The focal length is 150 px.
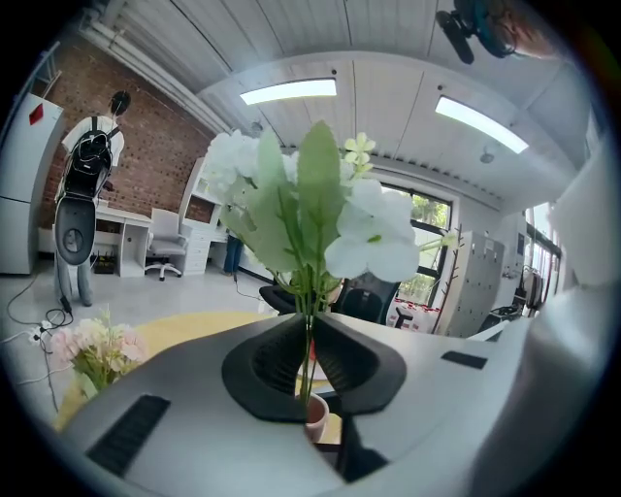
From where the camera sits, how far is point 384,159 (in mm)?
2266

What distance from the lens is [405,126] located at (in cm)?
145.2

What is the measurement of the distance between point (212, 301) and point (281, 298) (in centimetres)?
95.3

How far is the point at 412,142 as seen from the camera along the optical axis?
1655 millimetres

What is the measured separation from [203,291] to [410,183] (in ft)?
12.26

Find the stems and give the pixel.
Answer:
(307, 340)

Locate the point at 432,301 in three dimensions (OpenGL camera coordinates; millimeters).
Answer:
(2315, -1076, -2167)

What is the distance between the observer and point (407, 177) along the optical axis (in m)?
2.21

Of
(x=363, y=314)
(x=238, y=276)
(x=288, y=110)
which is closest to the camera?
(x=363, y=314)

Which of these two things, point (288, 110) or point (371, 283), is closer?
point (371, 283)

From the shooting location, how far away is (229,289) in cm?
195.9

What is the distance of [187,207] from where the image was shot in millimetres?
2062

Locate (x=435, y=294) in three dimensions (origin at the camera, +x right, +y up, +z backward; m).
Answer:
(2.372, -0.949, -2.170)

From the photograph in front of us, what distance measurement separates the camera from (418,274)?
93.71 inches

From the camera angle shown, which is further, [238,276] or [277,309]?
[238,276]

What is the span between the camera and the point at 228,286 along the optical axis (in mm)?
2027

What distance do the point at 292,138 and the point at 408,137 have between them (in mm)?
2036

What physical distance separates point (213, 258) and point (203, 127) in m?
2.53
